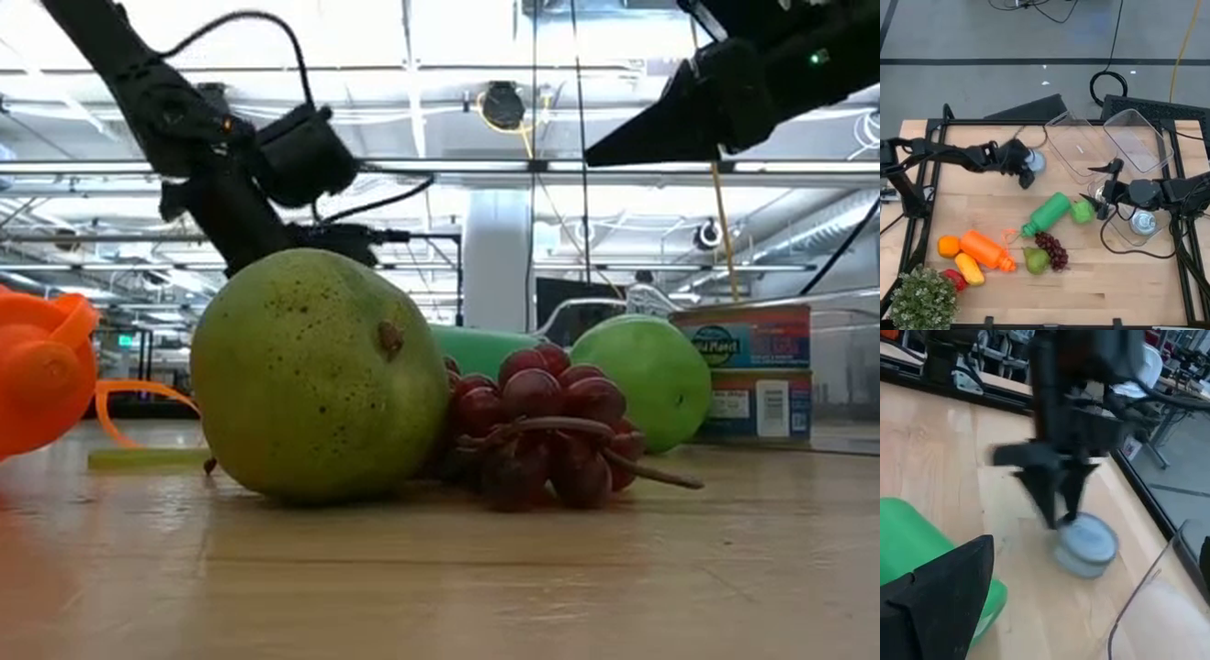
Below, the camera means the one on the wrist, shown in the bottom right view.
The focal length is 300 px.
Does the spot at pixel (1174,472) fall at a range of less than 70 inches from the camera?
no

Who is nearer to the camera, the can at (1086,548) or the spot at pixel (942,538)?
the spot at pixel (942,538)

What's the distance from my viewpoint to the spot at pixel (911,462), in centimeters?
40.9 centimeters

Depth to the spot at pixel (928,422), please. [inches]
19.4 inches

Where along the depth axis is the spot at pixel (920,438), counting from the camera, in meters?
0.455 meters

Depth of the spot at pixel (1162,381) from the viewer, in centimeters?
230.2 centimeters

